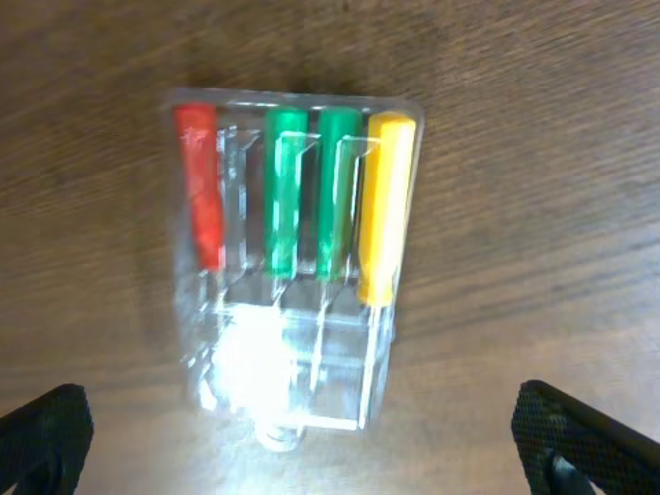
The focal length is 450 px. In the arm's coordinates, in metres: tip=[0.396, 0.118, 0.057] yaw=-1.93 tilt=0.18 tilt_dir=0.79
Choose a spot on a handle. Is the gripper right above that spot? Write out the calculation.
Handle: at (391, 125)
Going straight down, the gripper lands at: (331, 287)
Error right in the picture ~ 0.015 m
Error up in the picture ~ 0.055 m
Picture right, in the arm's axes = (cos(yaw), sin(yaw)) = (cos(-1.93), sin(-1.93)) = (-0.352, -0.936)
Picture up, in the arm's axes = (-sin(yaw), cos(yaw)) = (0.936, -0.352)
Move = error right * picture right + error up * picture up = 0.015 * (-0.352, -0.936) + 0.055 * (0.936, -0.352) = (0.046, -0.033) m
Goal = tip + move = (0.396, 0.118) + (0.046, -0.033) = (0.442, 0.085) m
Length of the move = sqrt(0.046**2 + (-0.033)**2) = 0.057 m
Lined up (within 0.02 m)? 0.057 >= 0.02, so no
